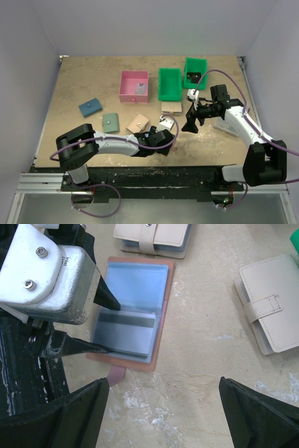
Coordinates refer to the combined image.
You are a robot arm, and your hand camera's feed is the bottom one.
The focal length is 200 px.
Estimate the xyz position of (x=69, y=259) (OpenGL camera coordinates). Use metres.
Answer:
(-0.044, 0.042, -0.115)

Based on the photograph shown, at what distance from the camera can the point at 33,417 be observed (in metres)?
0.077

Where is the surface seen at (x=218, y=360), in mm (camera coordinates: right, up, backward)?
(88, -31, -250)

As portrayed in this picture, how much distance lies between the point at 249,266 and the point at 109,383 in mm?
235

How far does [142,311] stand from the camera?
0.933 feet

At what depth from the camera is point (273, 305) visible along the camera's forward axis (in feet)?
0.692

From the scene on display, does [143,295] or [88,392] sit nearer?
[88,392]

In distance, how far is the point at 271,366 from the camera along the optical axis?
22.9 cm

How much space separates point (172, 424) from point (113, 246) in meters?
0.281

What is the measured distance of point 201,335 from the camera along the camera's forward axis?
262 mm

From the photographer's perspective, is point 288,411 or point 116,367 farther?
point 116,367

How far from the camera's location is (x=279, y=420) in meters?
0.067

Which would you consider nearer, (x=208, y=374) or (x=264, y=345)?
(x=264, y=345)

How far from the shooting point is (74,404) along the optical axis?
0.317 feet

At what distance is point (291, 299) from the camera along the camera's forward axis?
21.0cm

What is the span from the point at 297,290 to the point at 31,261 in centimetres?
24.8

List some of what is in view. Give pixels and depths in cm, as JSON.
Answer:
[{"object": "card holder", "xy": [132, 329], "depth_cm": 27.9}]

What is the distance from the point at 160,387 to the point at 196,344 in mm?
74
